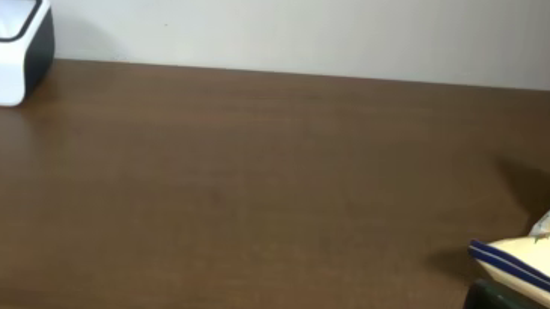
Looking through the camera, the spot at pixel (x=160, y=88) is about 56.0 centimetres away.
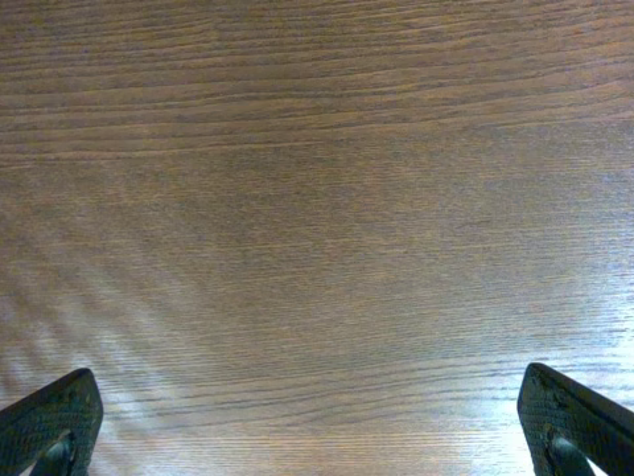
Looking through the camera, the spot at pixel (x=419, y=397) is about 25.6 centimetres away.
